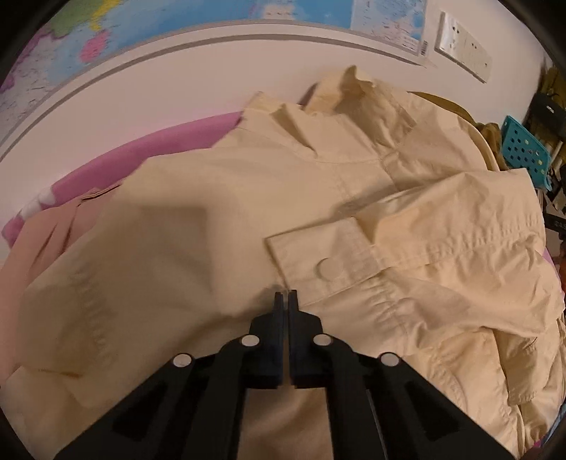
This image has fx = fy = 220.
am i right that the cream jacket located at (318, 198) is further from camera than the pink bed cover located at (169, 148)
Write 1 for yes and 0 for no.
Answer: 0
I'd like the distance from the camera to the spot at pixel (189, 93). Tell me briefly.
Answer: Roughly 6.6 in from the viewpoint.
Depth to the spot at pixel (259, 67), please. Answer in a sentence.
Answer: The depth is 6.7 in.
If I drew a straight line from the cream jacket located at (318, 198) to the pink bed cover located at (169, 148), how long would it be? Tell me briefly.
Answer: About 6.4 in.
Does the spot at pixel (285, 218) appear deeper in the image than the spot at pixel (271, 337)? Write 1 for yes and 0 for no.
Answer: 1
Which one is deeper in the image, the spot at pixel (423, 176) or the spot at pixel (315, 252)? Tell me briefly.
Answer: Looks like the spot at pixel (423, 176).
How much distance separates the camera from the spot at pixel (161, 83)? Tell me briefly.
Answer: Looks like 5.7 in.
